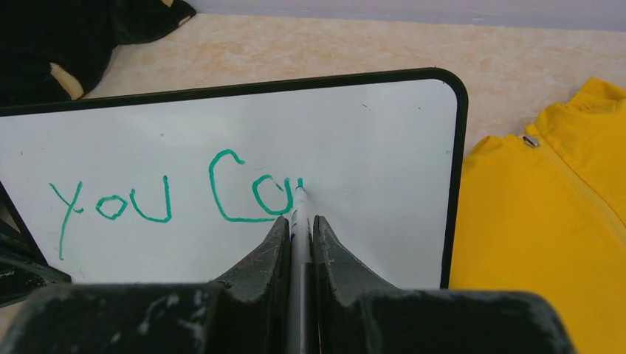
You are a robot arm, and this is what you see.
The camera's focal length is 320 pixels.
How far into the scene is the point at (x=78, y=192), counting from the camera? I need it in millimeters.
211 millimeters
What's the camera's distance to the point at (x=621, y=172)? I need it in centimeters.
28.1 centimeters
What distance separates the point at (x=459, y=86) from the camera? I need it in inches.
6.6 inches
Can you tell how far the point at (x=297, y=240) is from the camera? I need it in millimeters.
124 millimeters
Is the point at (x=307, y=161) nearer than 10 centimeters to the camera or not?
no
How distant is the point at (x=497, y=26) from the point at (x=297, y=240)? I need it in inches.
19.8 inches
